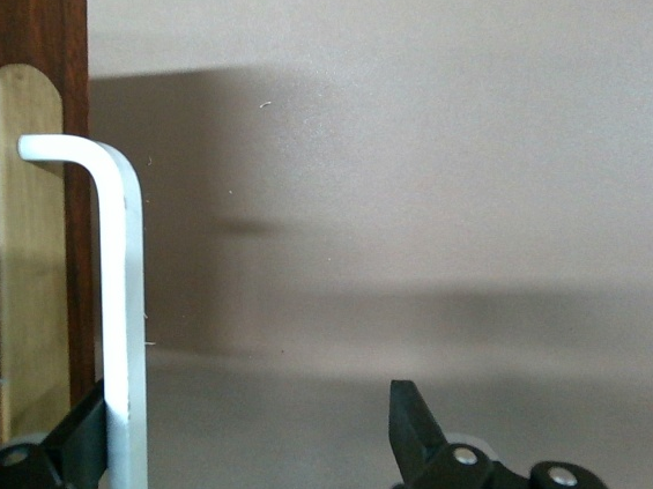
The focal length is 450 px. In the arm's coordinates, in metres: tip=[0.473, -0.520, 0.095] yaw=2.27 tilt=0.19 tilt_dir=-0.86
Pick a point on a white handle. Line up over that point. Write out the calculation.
White handle: at (116, 180)
Spot straight below the gripper: (303, 310)
Offset right in the picture ≈ -0.029 m
Offset up in the picture ≈ 0.078 m
Picture right, in the arm's axes = (cos(yaw), sin(yaw)) = (cos(2.27), sin(2.27)) = (-0.644, 0.765)
Picture up, in the arm's axes = (-sin(yaw), cos(yaw)) = (-0.765, -0.644)
Move = offset right × picture right + offset up × picture up = -0.029 × (-0.644, 0.765) + 0.078 × (-0.765, -0.644) = (-0.041, -0.072) m
Target = tip + move = (0.473, -0.520) + (-0.041, -0.072) = (0.432, -0.592) m
Distance to move = √((-0.041)² + (-0.072)²) = 0.083 m
Lined up before moving (within 0.02 m)? 0.083 ≥ 0.02, so no
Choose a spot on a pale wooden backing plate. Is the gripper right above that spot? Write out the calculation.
Pale wooden backing plate: at (28, 216)
Spot straight below the gripper: (303, 310)
Offset right in the picture ≈ -0.064 m
Offset up in the picture ≈ 0.067 m
Picture right, in the arm's axes = (cos(yaw), sin(yaw)) = (cos(2.27), sin(2.27)) = (-0.644, 0.765)
Picture up, in the arm's axes = (-sin(yaw), cos(yaw)) = (-0.765, -0.644)
Move = offset right × picture right + offset up × picture up = -0.064 × (-0.644, 0.765) + 0.067 × (-0.765, -0.644) = (-0.010, -0.092) m
Target = tip + move = (0.473, -0.520) + (-0.010, -0.092) = (0.463, -0.612) m
Distance to move = √((-0.010)² + (-0.092)²) = 0.093 m
Lined up (within 0.02 m)? 0.093 ≥ 0.02, so no
